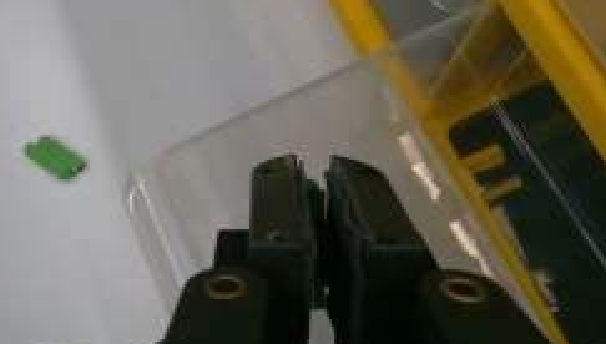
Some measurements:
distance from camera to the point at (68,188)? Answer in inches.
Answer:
About 9.4 in.
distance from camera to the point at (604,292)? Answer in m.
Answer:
About 0.221 m.
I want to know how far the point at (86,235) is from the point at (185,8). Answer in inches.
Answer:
About 4.9 in.
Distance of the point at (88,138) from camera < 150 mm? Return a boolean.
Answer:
False
